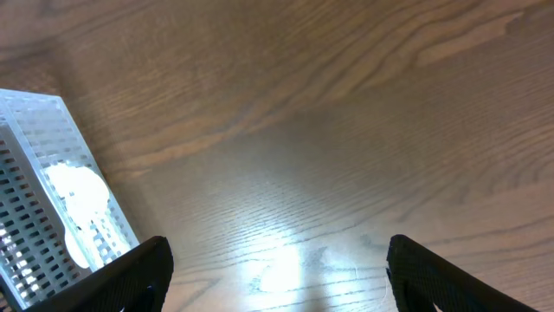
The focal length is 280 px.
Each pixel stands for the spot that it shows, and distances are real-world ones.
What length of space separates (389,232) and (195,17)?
36.9 centimetres

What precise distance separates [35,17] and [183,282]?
41.5cm

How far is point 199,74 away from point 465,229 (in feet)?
1.288

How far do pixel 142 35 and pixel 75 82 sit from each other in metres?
0.116

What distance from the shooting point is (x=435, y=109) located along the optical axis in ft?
1.098

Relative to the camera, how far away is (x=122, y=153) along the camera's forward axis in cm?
38.9

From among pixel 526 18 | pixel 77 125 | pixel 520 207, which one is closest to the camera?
pixel 526 18

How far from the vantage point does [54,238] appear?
0.403 m

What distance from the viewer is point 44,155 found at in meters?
0.316

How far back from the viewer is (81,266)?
41.1cm

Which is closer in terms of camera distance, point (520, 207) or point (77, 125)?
point (520, 207)

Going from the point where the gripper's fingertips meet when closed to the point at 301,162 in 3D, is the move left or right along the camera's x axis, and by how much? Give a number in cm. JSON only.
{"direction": "right", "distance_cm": 3.5}

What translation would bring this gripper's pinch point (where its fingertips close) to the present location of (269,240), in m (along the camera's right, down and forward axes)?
(-0.006, 0.083, 0.292)

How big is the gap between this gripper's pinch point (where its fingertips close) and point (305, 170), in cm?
27.3

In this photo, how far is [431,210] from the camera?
0.355 m

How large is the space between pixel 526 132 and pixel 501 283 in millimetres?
197

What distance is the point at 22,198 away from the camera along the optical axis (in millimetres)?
384

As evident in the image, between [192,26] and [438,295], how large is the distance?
370mm

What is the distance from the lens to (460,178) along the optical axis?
0.345 m

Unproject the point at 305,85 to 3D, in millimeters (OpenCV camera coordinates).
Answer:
(38, -86, 346)

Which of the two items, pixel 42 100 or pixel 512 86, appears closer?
pixel 512 86

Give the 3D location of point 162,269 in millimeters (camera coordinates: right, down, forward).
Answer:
(-35, 36, 88)

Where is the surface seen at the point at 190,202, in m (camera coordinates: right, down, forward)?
(-0.118, 0.066, 0.390)

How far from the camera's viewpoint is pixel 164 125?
37.5 centimetres

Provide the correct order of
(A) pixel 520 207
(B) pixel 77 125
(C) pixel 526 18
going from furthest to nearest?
(B) pixel 77 125
(A) pixel 520 207
(C) pixel 526 18

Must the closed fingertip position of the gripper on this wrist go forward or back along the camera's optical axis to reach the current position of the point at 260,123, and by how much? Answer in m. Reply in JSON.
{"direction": "forward", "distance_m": 0.266}

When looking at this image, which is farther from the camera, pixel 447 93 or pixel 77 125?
pixel 77 125
